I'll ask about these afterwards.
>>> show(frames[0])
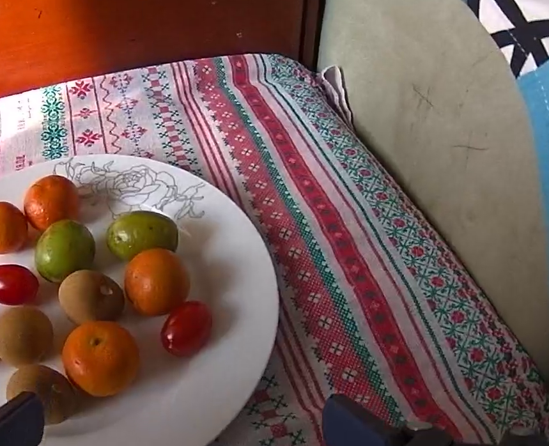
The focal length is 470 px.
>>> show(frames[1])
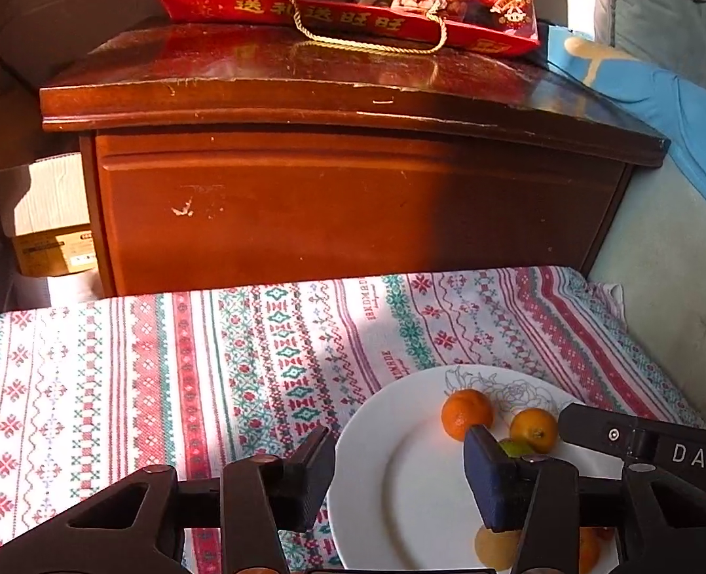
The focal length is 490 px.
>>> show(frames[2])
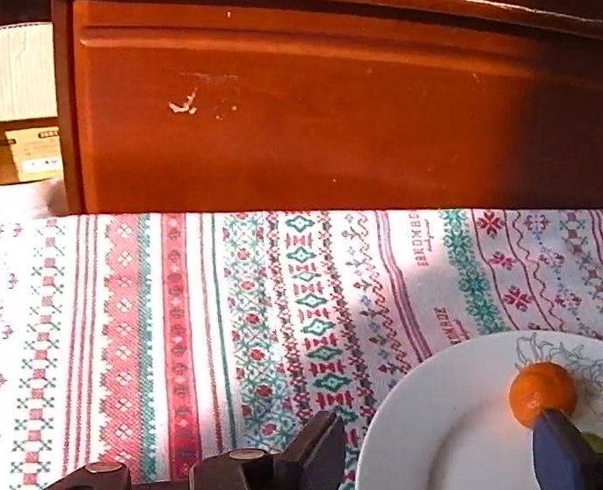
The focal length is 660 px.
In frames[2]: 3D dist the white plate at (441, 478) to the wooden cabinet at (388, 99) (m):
0.202
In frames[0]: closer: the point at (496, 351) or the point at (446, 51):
point at (496, 351)
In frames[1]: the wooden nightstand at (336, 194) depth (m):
0.352
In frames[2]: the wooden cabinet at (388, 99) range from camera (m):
0.354
